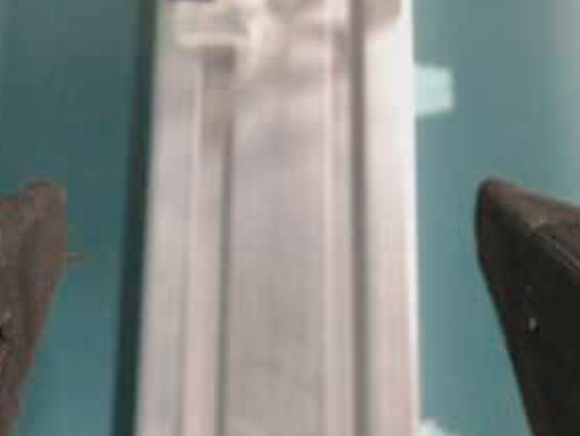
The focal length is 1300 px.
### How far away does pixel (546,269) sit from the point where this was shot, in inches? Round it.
5

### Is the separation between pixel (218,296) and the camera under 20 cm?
no

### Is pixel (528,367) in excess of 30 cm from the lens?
no

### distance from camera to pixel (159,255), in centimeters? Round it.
30

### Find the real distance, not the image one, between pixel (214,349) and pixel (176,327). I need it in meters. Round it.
0.01

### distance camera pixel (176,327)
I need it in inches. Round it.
12

